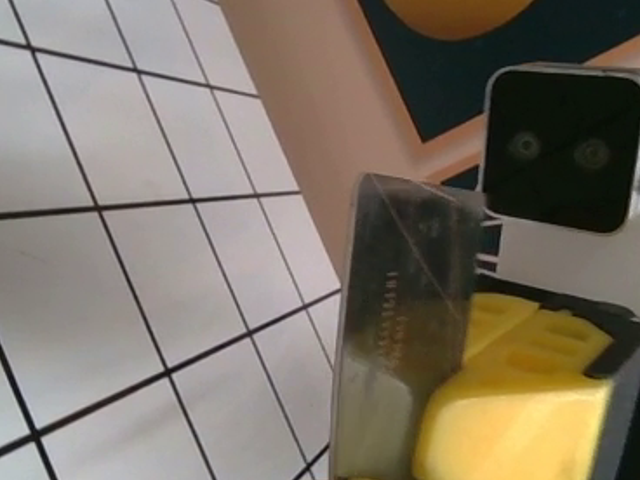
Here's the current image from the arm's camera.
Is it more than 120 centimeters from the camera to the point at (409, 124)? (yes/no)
no

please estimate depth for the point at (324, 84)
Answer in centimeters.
That's 71.6 centimeters.

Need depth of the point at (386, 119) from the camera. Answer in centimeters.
Somewhere near 69.5 centimeters.

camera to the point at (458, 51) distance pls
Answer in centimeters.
I'd estimate 67.0 centimeters.

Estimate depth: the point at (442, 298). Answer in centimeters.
The depth is 11.4 centimeters.

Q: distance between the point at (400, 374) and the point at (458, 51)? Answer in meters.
That's roughly 0.612 meters.

